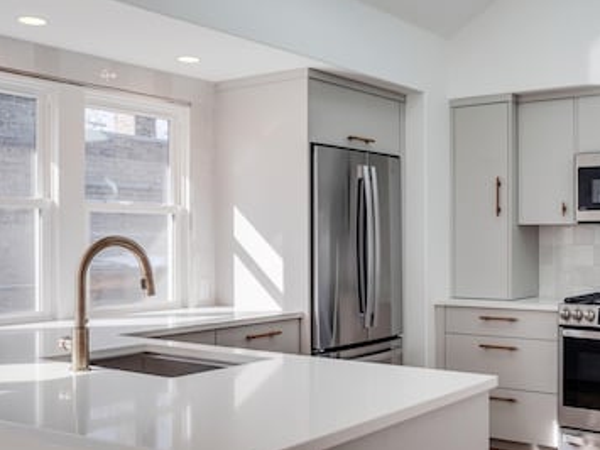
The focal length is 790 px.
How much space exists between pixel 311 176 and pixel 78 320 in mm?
1915

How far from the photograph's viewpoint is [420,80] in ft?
14.6

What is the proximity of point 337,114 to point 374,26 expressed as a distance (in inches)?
19.7

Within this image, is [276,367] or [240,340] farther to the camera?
[240,340]

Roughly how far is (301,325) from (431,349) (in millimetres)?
1011

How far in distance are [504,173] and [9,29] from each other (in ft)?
8.68

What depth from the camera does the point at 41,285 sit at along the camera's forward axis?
12.1 feet

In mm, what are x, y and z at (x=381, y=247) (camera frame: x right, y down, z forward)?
(451, 127, 4346)

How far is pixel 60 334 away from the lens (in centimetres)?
313

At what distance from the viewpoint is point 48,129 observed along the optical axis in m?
3.69

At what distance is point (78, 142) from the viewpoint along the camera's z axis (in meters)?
3.78

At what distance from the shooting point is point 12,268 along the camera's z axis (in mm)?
3587

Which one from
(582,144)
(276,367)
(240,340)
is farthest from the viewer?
(582,144)

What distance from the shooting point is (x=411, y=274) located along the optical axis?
4.58 metres

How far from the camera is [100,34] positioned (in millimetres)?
3389

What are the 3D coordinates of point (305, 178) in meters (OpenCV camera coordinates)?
(0.03, -0.23, 3.94)

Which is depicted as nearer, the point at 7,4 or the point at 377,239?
the point at 7,4

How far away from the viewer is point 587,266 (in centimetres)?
457

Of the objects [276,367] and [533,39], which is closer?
[276,367]

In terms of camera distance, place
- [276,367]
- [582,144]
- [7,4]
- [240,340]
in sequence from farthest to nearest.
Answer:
1. [582,144]
2. [240,340]
3. [7,4]
4. [276,367]

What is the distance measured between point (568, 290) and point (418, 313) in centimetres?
95

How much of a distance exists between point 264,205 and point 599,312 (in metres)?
1.81

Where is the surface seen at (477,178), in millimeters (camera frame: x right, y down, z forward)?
(1052, -277, 4599)
